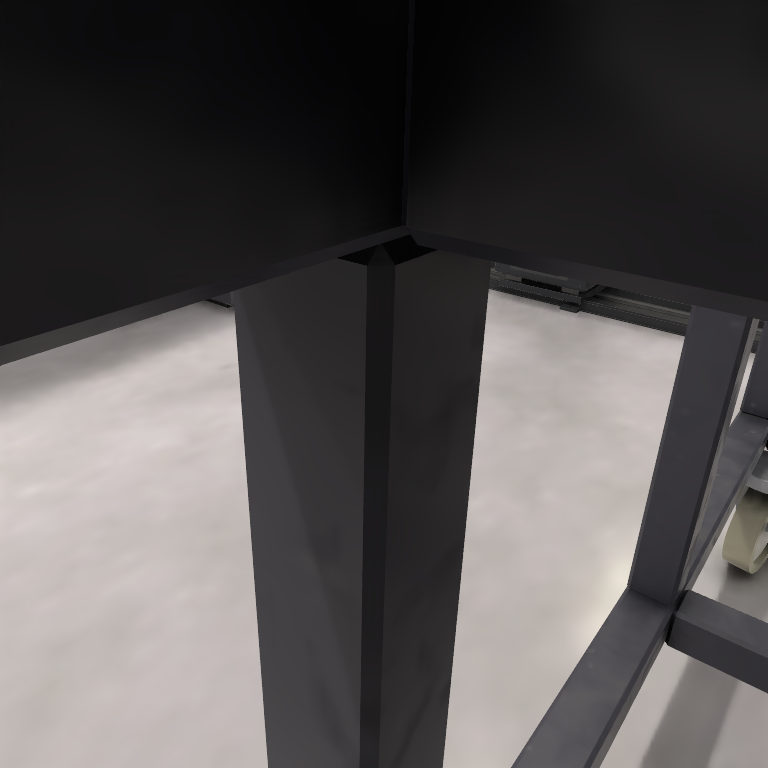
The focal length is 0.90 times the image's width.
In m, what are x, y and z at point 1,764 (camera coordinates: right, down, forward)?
(-0.440, 0.438, 0.804)

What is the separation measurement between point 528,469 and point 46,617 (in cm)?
87.9

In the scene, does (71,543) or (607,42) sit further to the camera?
(71,543)

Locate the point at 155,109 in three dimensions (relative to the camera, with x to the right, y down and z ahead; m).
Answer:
(-0.028, -0.034, 0.085)

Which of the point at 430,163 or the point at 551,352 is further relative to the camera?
the point at 551,352

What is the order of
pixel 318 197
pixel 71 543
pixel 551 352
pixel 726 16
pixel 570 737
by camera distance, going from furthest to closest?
pixel 551 352
pixel 71 543
pixel 570 737
pixel 318 197
pixel 726 16

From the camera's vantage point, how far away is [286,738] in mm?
225

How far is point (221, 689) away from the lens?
904mm

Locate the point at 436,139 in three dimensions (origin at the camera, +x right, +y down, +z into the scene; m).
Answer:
(0.009, -0.041, 0.118)

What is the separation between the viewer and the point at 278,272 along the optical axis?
0.376 feet

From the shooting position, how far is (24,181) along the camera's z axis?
0.07 m

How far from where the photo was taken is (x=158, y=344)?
189.8cm

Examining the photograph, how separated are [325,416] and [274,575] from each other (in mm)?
61

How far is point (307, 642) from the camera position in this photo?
19.8 cm

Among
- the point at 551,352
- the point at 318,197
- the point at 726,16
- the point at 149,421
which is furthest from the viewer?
the point at 551,352

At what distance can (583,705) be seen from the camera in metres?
0.60

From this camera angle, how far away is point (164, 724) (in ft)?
2.81

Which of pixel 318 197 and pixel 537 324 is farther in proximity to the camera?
pixel 537 324

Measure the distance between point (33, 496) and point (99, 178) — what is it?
1.35m

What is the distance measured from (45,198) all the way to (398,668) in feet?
0.53

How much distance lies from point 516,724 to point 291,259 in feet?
2.94

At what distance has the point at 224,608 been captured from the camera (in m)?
1.03

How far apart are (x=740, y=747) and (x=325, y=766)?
2.759 feet
